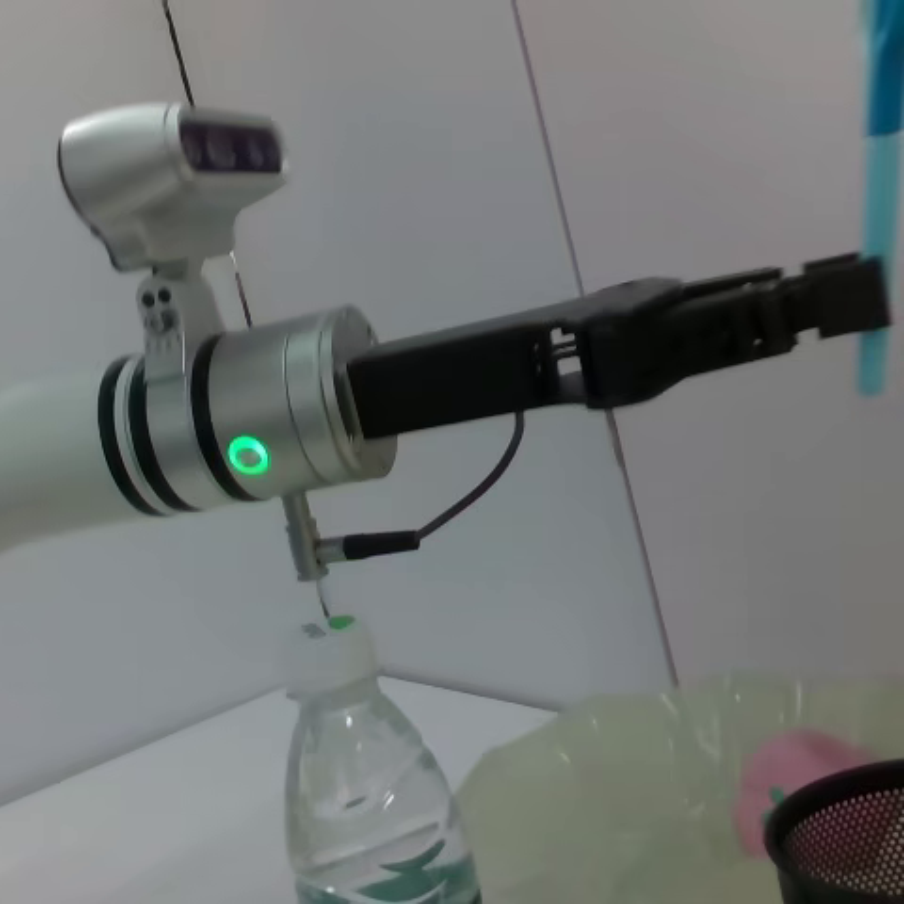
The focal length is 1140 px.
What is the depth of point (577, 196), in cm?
62.8
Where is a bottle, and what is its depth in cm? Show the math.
Pixel: (368, 790)
Edges: (284, 787), (432, 755)
Size in pixels = sqrt((432 - 284)^2 + (787 - 755)^2) = 151 px
Physical size: about 5.0 cm
Depth = focal length * physical size / size in pixels = 1140 * 5.0 / 151 = 37.7 cm
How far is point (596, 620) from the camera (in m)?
0.713
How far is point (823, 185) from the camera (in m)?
0.504
